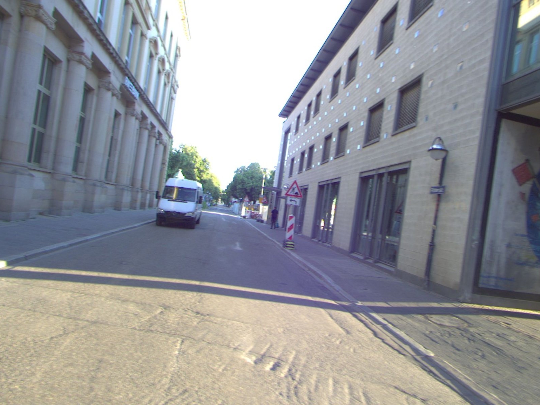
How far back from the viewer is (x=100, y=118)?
15.7 metres

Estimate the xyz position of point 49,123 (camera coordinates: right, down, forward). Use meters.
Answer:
(-7.96, -2.74, 12.33)

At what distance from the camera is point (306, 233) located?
20864 millimetres

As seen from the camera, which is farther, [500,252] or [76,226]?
[76,226]

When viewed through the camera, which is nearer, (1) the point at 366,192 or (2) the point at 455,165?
(2) the point at 455,165

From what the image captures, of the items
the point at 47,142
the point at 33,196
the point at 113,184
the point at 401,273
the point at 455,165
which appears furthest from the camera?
the point at 113,184

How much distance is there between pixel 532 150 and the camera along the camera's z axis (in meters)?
7.47

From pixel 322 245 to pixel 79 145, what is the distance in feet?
40.4

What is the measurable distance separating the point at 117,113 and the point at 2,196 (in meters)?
10.7

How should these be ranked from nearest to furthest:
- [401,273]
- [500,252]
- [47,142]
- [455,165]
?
[500,252] < [455,165] < [401,273] < [47,142]

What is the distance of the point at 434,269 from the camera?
8.21 meters

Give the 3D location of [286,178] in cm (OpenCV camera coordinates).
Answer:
(150, -209, 3061)

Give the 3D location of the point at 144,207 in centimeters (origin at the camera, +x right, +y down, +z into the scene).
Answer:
(-977, 38, 2630)

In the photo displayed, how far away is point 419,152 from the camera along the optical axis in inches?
380

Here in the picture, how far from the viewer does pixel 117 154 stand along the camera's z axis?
19.7 m

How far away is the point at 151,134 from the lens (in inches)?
1041

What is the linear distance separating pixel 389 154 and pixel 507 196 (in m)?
4.58

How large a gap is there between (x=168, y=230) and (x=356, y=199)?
28.2 feet

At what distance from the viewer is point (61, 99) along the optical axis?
12.7 m

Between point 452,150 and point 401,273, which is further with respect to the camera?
point 401,273

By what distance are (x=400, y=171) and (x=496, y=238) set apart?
4.05 meters

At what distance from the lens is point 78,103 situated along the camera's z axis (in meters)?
13.0

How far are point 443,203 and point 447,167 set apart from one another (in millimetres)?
872
